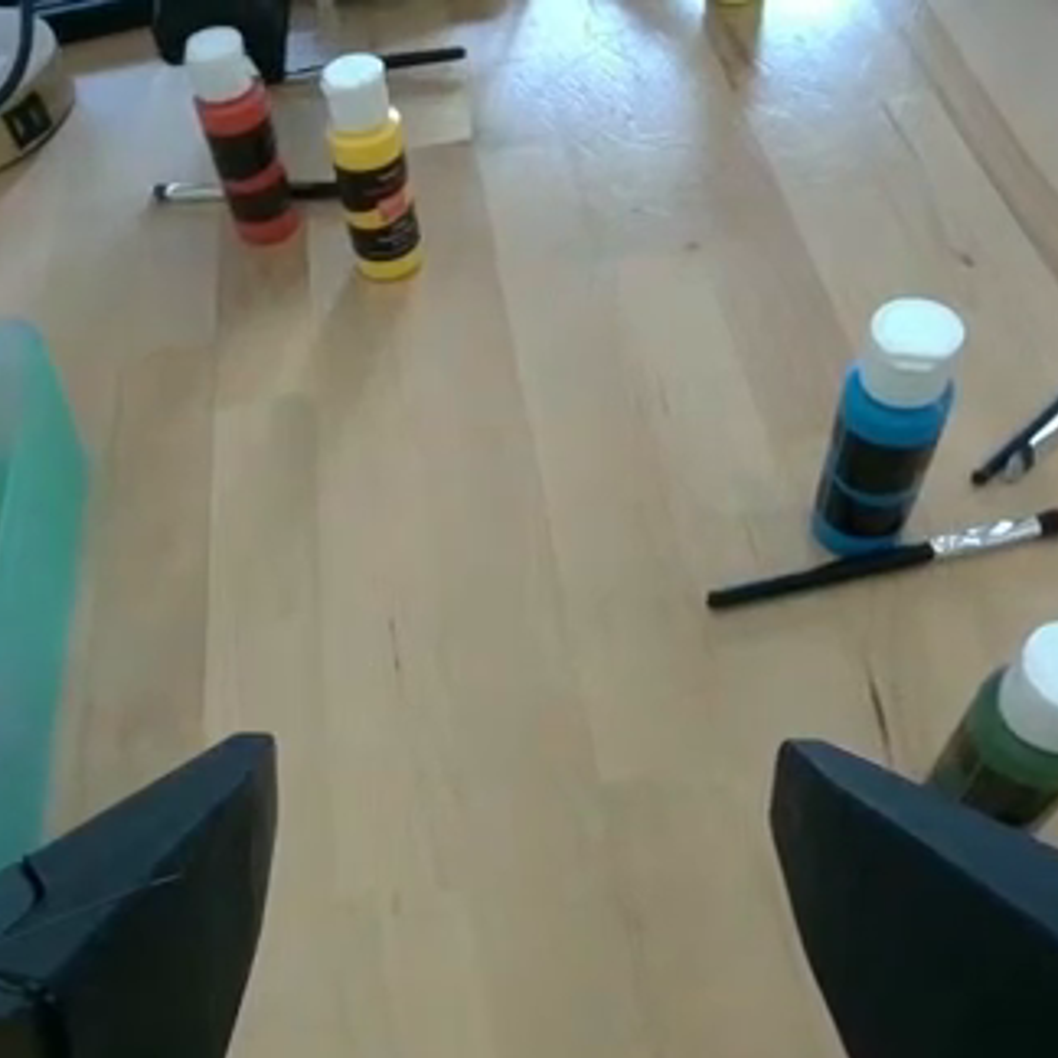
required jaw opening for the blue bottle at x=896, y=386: 0.031 m
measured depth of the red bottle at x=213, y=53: 0.471 m
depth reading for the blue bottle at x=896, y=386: 0.327 m
